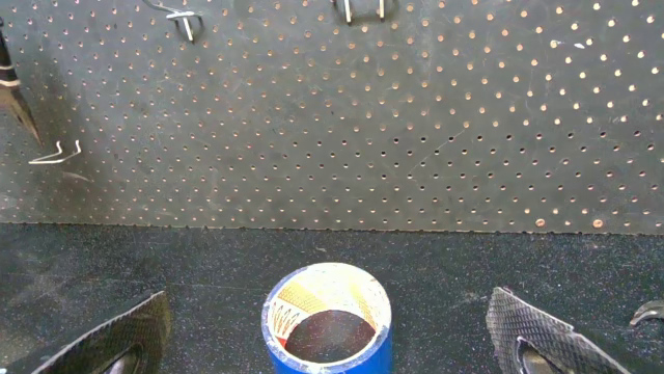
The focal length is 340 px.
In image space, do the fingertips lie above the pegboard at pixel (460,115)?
No.
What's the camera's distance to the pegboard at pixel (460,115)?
The estimated depth of the pegboard from the camera is 0.306 m.
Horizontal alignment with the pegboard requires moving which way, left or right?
The lateral correction needed for the pegboard is to the right.
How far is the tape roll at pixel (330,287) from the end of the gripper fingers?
Distance from the fingertips to the tape roll: 0.179 m.
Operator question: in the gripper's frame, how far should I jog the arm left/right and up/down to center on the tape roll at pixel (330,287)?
To center the tape roll at pixel (330,287) on the tool axis, the gripper moves 0.002 m left and 0.123 m down.
